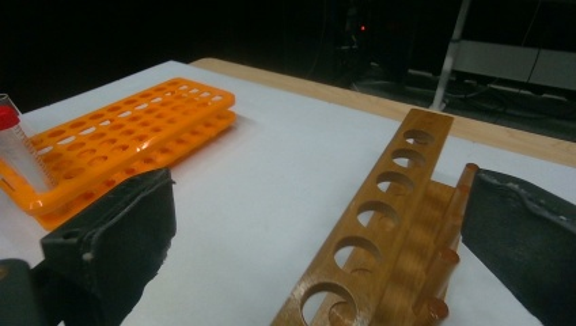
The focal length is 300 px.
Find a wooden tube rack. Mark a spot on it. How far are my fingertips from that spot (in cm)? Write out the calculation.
Where the fingertips would meet: at (310, 179), depth ≈ 11.2 cm
Wooden tube rack: at (378, 287), depth ≈ 12.9 cm
Ahead = object depth − fingertip depth = 12.9 − 11.2 = 1.7 cm
Right of the fingertips ≈ 3.1 cm
Down from the fingertips ≈ 4.8 cm
Total distance = √(ahead² + right² + down²) = √(1.7² + 3.1² + 4.8²) = 6.0 cm
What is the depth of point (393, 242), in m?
0.148
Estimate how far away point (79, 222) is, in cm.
5.8
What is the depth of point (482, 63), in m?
1.425
